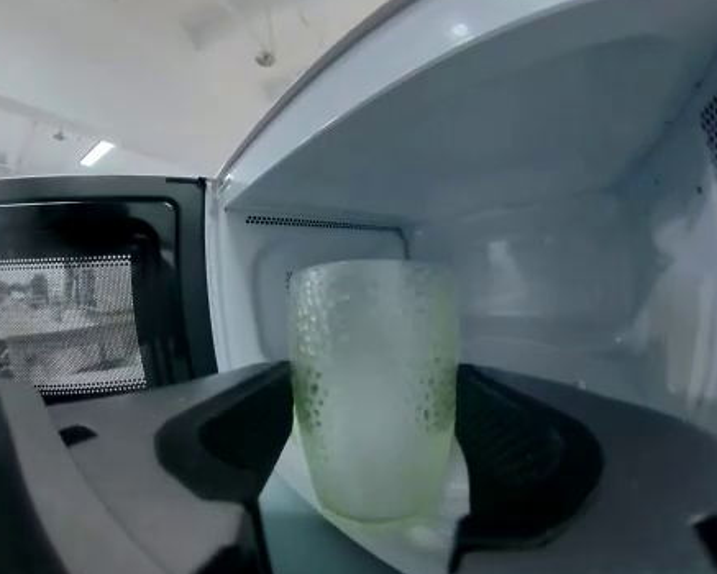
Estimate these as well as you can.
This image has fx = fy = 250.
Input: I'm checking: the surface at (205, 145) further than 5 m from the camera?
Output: no
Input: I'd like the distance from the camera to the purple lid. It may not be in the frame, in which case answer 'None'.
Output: None
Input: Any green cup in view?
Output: yes
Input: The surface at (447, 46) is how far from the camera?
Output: 0.046 m
